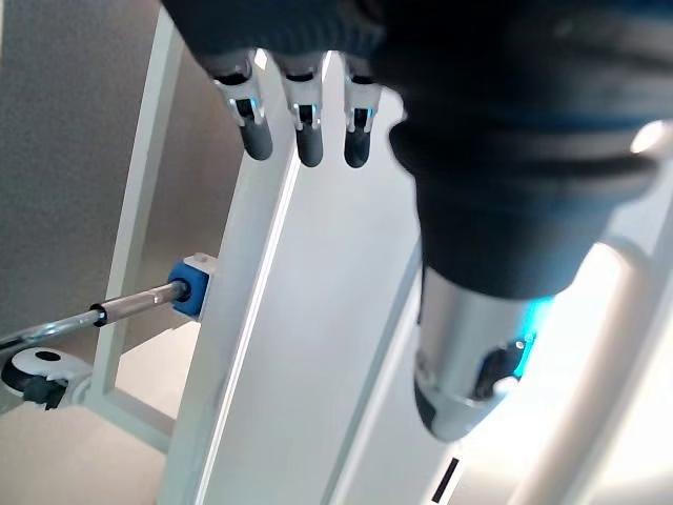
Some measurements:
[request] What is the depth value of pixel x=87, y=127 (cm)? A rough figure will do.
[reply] 51 cm.
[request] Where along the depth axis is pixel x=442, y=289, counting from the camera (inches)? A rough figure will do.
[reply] Looks like 3 in.
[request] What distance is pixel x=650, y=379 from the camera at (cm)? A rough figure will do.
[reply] Pixel x=650, y=379 sits about 20 cm away.
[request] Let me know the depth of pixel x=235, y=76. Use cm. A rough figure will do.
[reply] Pixel x=235, y=76 sits about 11 cm away.
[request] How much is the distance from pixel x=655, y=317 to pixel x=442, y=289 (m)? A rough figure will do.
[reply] 0.21 m
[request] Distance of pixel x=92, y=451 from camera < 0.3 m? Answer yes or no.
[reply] No.
